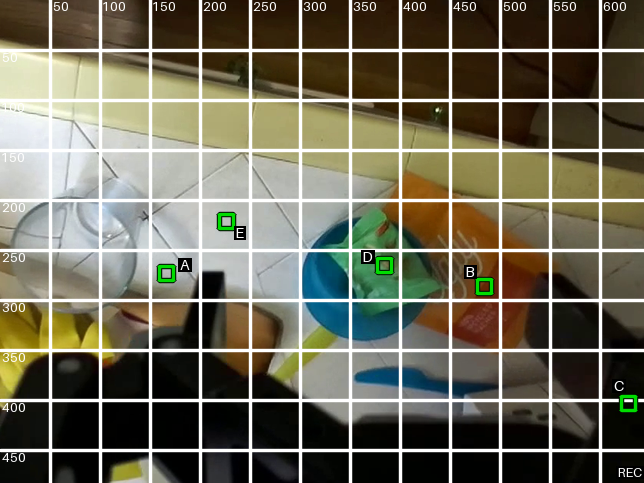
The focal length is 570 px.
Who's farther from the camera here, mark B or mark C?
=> I think mark B.
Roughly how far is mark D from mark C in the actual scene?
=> Around 16.5 inches.
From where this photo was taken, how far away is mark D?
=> I'd say 20.3 inches.
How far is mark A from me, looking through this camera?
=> The camera is 21.3 inches from mark A.
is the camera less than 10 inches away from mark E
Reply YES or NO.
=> NO
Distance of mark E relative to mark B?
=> About 10.2 inches apart.
